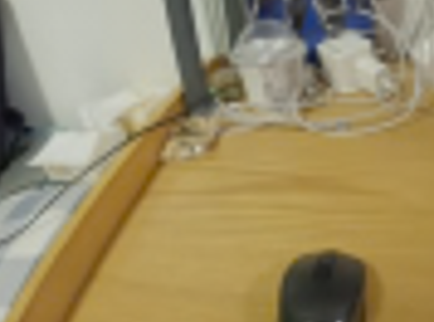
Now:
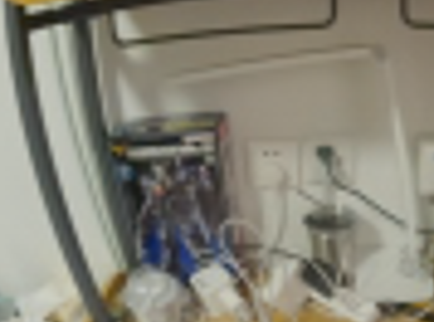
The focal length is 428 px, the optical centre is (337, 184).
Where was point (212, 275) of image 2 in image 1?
[345, 42]
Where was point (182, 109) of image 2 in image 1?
out of view
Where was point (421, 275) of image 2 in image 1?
out of view
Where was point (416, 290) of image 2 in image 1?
out of view
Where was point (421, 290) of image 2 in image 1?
out of view
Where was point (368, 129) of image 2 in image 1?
out of view
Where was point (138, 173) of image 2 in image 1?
out of view
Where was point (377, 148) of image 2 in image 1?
out of view
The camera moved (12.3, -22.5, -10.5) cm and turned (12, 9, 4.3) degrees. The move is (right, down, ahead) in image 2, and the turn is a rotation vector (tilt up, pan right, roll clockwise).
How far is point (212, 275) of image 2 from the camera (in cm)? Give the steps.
Same point in image 1: (345, 42)
Lens distortion: too large to triangulate
Depth by eye ≈ 69.6 cm
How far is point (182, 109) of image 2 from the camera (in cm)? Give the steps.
Same point in image 1: out of view, so can't triangulate
Depth by eye ≈ 68.5 cm
